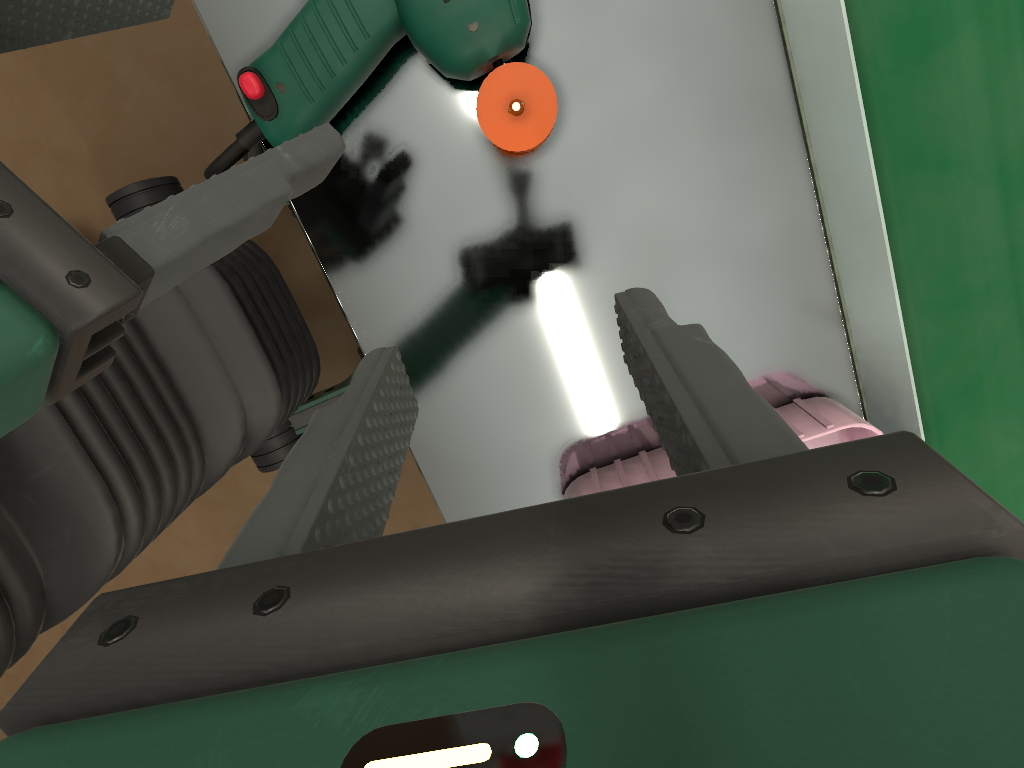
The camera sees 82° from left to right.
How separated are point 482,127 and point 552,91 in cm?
3.4

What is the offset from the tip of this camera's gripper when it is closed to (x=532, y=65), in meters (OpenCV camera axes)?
(0.009, -0.128, 0.070)

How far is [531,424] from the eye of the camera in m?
0.342

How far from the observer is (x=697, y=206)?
303mm

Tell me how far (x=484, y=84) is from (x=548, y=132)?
3.4 cm

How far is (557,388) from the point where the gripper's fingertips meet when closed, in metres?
0.152

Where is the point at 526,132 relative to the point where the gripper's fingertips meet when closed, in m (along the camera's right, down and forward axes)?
(0.006, -0.103, 0.079)

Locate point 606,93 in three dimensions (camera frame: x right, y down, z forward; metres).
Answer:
(0.046, -0.141, 0.286)

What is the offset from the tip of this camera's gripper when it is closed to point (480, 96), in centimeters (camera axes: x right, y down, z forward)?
(-1.4, -11.7, 7.5)

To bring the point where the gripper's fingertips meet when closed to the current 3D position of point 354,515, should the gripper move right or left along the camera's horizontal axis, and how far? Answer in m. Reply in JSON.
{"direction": "left", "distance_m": 0.033}

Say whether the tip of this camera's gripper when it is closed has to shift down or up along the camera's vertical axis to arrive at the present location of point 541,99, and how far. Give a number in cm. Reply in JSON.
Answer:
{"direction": "up", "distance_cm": 11.6}

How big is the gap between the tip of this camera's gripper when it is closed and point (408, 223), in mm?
152

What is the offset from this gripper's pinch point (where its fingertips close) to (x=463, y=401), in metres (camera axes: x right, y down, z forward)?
(-0.028, 0.019, 0.153)

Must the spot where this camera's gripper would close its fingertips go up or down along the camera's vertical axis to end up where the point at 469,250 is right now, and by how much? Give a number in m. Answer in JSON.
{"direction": "up", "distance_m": 0.061}

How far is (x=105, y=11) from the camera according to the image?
0.195m

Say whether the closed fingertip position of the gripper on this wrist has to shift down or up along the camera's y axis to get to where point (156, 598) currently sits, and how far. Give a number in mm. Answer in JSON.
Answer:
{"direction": "down", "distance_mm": 38}

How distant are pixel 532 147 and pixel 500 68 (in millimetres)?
35

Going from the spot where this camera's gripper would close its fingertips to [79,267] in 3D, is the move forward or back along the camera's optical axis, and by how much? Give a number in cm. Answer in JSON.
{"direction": "back", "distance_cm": 4.9}

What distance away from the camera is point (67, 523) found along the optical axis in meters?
0.451

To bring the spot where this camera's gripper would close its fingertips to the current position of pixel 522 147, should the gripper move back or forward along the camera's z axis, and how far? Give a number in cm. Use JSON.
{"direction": "forward", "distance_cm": 8.1}
